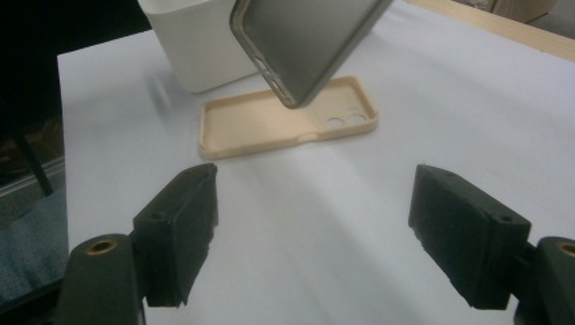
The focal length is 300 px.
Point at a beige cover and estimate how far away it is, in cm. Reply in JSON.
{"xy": [250, 125], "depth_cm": 28.9}
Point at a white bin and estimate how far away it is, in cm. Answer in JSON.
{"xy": [210, 62], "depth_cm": 31.2}
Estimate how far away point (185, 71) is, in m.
0.309
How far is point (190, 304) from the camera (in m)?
0.185
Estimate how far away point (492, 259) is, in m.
0.067
